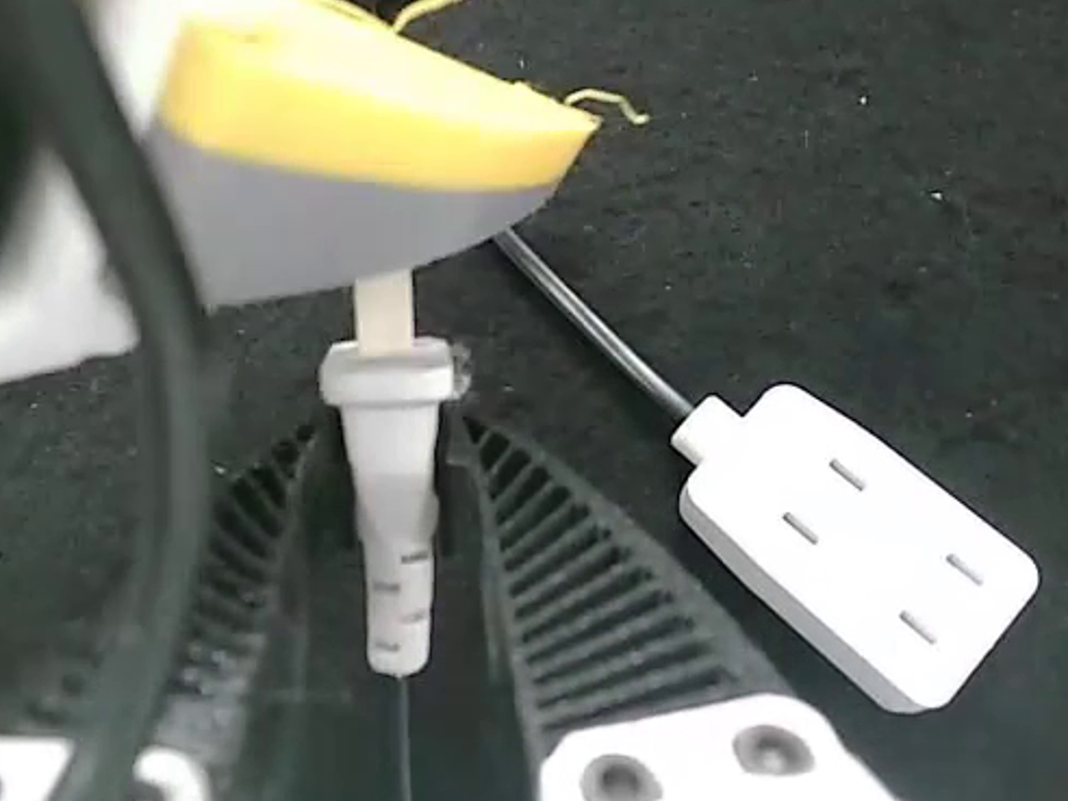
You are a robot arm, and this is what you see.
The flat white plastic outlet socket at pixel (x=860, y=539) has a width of 3.1 cm.
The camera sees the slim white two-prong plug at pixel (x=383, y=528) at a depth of 12.2 cm.
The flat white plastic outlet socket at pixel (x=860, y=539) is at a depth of 15.3 cm.
